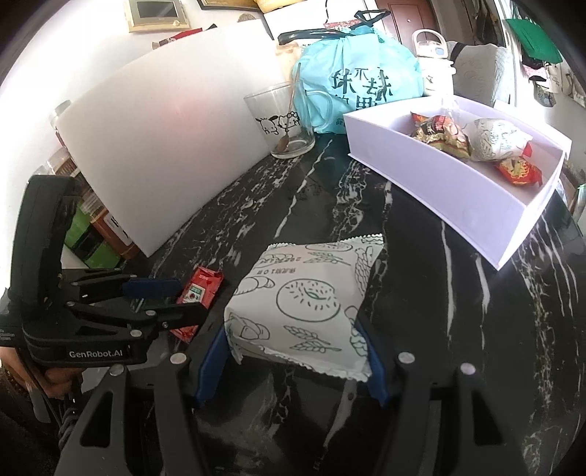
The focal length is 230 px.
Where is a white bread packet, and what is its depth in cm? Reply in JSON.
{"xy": [304, 297], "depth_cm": 9.2}
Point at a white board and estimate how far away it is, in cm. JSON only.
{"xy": [165, 147], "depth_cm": 23.4}
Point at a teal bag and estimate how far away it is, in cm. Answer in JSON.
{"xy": [359, 84], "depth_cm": 22.1}
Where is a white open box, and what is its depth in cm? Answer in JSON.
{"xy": [440, 187], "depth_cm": 14.6}
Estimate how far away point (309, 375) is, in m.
0.12
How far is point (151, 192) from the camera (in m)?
0.24
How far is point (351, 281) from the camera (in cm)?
10.0
